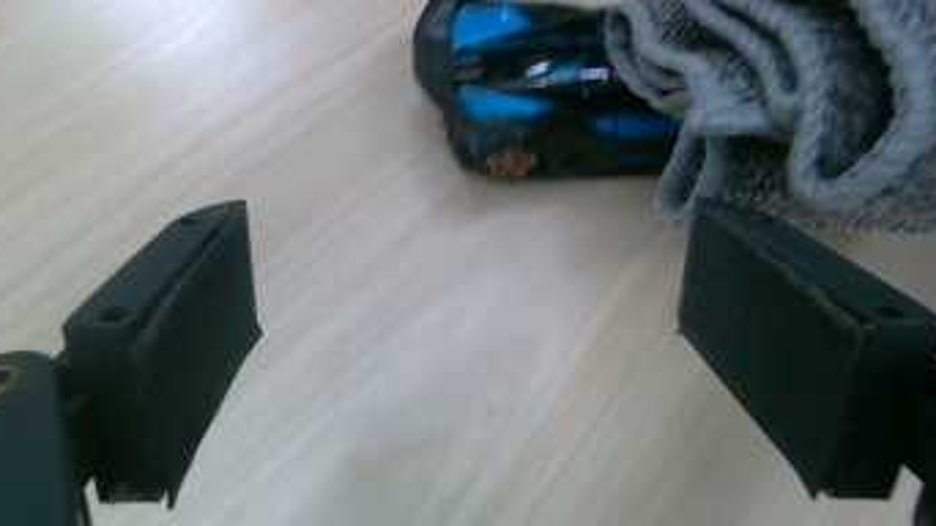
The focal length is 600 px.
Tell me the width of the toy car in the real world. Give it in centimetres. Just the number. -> 8.3
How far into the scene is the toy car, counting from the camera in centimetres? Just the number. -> 18.8
